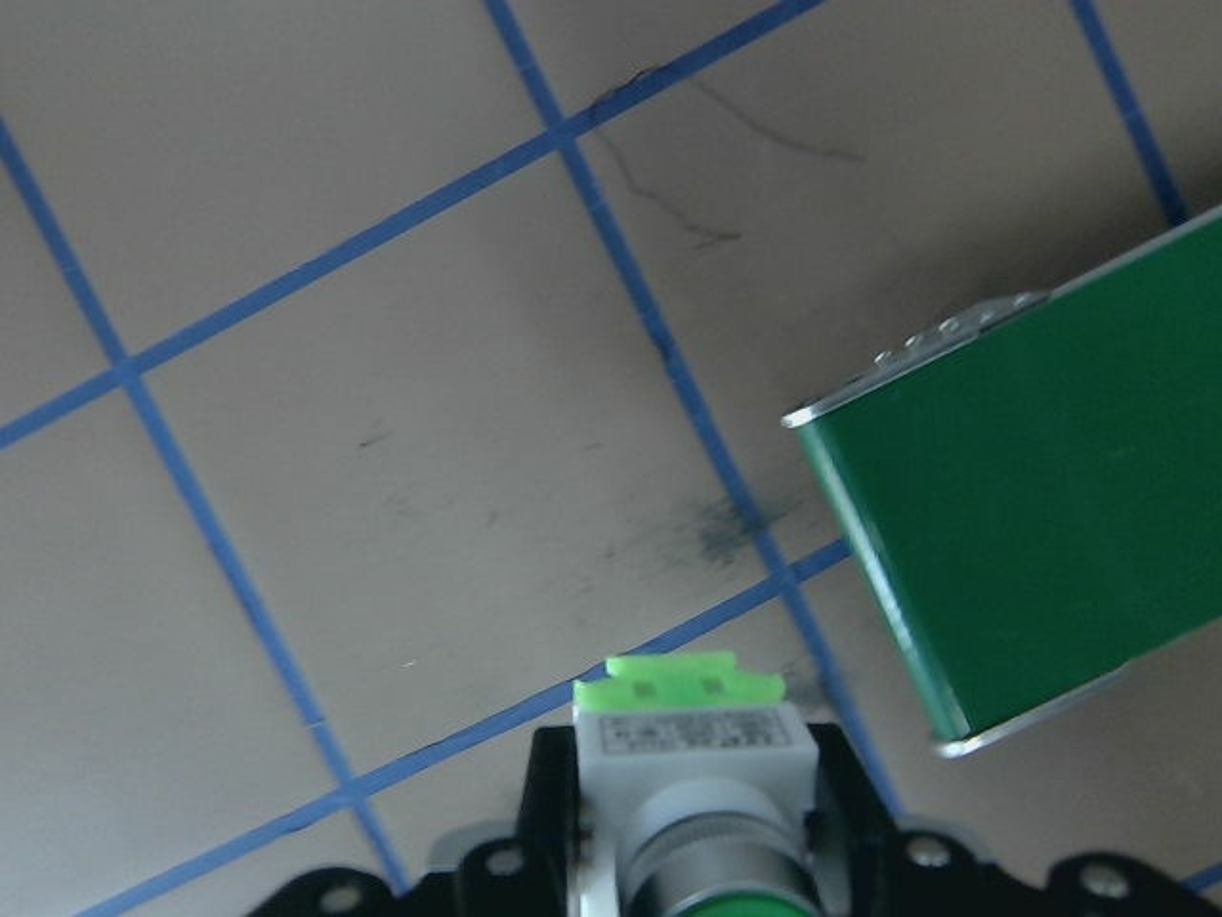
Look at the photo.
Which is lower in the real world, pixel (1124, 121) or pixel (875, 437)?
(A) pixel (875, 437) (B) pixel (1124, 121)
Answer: B
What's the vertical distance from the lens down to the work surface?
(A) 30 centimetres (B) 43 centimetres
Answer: B
